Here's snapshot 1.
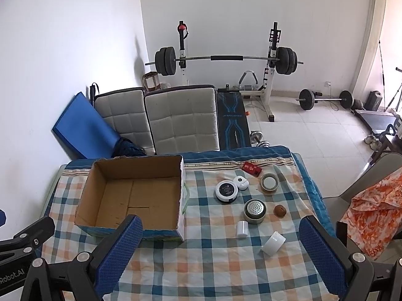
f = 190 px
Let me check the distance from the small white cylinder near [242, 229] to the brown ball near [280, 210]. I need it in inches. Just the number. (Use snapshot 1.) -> 5.4
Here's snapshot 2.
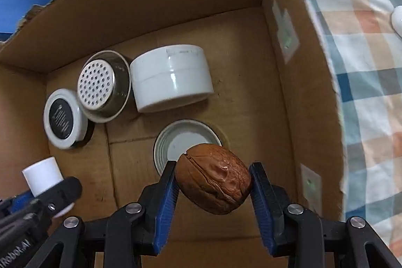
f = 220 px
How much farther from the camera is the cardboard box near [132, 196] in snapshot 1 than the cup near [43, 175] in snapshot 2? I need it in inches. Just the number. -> 19.6
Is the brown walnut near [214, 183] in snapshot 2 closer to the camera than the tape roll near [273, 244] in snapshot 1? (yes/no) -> yes
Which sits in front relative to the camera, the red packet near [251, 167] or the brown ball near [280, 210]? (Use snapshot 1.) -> brown ball
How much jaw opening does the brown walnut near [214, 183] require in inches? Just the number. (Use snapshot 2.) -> 1.5
